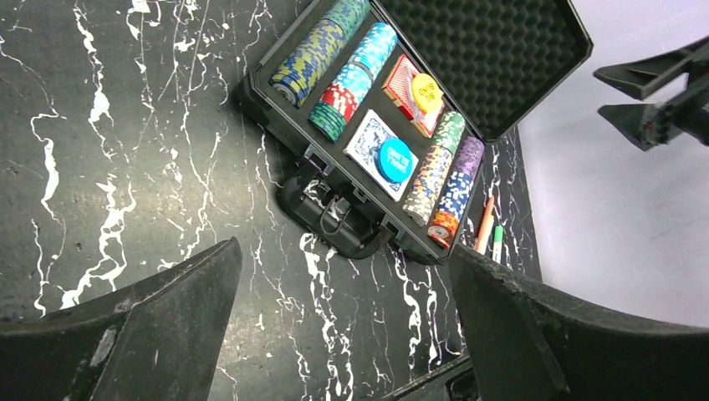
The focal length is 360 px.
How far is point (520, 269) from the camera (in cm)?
67.6
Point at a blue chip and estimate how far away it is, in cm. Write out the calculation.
Position in the image: (394, 159)
Edge pixels: (379, 146), (409, 175)
Apparent size = sqrt((409 - 379)^2 + (175 - 146)^2) = 42 px
True size ≈ 4.9 cm
Distance = focal length * true size / apparent size = 360 * 4.9 / 42 = 42.0 cm
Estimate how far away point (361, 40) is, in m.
0.424
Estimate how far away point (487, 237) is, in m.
0.608
